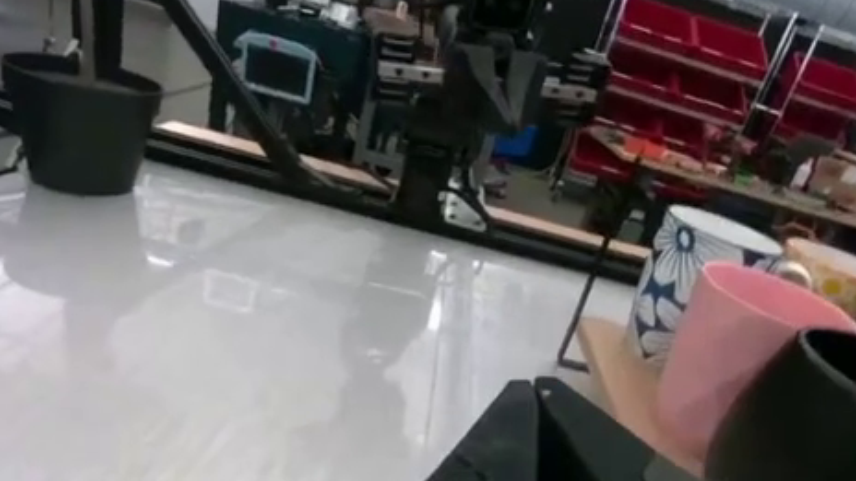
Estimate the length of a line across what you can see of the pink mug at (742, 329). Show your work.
True span ≈ 10.8 cm
Edge pixels: (657, 399), (798, 285)
Span in the image = √((798 - 657)² + (399 - 285)²) = 181 px
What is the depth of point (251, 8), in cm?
256.0
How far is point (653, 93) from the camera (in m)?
3.630
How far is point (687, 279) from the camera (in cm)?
39.2
